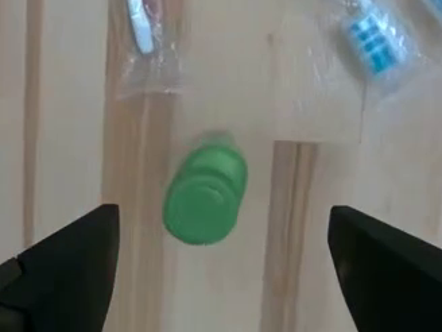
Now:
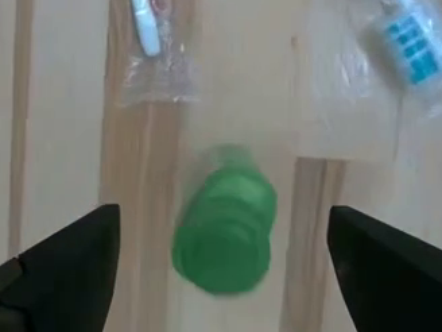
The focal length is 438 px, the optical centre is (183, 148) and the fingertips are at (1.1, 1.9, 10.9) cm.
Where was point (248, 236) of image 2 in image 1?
[224, 199]
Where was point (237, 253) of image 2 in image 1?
[216, 212]
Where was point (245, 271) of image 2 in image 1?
[220, 223]
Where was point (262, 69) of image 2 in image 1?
[242, 63]
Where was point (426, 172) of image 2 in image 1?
[387, 152]
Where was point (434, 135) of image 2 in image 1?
[393, 120]
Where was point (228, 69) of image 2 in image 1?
[213, 64]
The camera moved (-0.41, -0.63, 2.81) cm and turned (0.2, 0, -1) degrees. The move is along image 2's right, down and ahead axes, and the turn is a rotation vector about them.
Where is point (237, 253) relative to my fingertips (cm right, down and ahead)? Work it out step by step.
In image 1: (216, 212)
Lens distortion: small
Corrected for the turn = (216, 212) rotated by (-0.2, 0, 1) degrees = (215, 214)
Parallax in y = 214 - 253 = -39 px
Pixels from centre = 214 - 148 = 66 px
Depth = (focal length * move down - pixels from centre * move ahead) / parallax = (438 * (-0.63) - 66 * 2.81) / (-39) = (-275.94 - 185.46) / (-39) = -461.4 / (-39) = 11.8 cm
Right of the camera = (x - centre x) * depth / focal length = (237 - 183) * 11.8 / 438 = 1.5 cm
Down from the camera = (y - centre y) * depth / focal length = (253 - 148) * 11.8 / 438 = 2.8 cm
From the fingertips = (right, down, depth) - fingertips = (1.5, 2.8, 11.8) - (1.1, 1.9, 10.9) = (0.4, 0.9, 0.9) cm
Is that point where the fingertips would close? maybe
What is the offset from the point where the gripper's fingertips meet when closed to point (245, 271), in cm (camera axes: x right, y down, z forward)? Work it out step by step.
In image 1: (220, 223)
Lens distortion: small
Corrected for the turn = (220, 223) rotated by (-0.2, 0, 1) degrees = (219, 225)
Parallax in y = 225 - 271 = -46 px
Pixels from centre = 225 - 148 = 77 px
Depth = (focal length * move down - pixels from centre * move ahead) / parallax = (438 * (-0.63) - 77 * 2.81) / (-46) = (-275.94 - 216.37) / (-46) = -492.31 / (-46) = 10.7 cm
Right of the camera = (x - centre x) * depth / focal length = (245 - 183) * 10.7 / 438 = 1.5 cm
Down from the camera = (y - centre y) * depth / focal length = (271 - 148) * 10.7 / 438 = 3.0 cm
From the fingertips = (right, down, depth) - fingertips = (1.5, 3.0, 10.7) - (1.1, 1.9, 10.9) = (0.4, 1.1, -0.2) cm
Is that point where the fingertips would close? maybe
